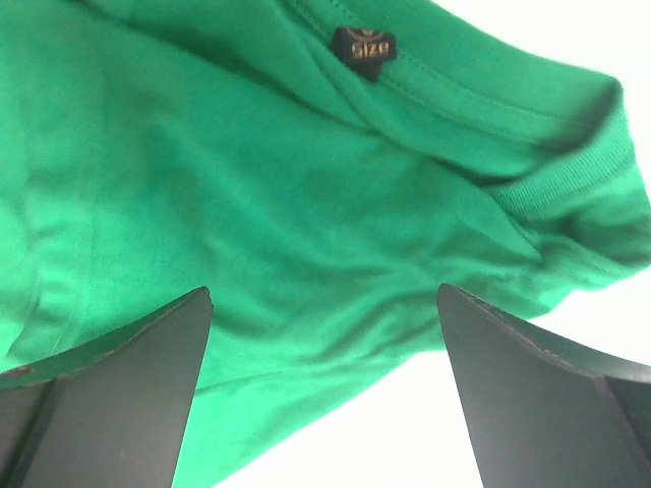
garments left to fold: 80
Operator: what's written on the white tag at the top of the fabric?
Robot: the tag is actually black, and it reads "size".
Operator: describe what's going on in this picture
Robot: a crumpled green piece of fabric, which looks like a garment, is lying on a plain white surface. a small dark tag is attached near a stitched edge at the top. two grey gripper fingers reach in from the bottom corners.
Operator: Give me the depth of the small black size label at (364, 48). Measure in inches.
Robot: ~5.1 inches.
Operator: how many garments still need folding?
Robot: there are 80 garments left to fold.
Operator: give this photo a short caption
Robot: gripper over a rumpled green garment
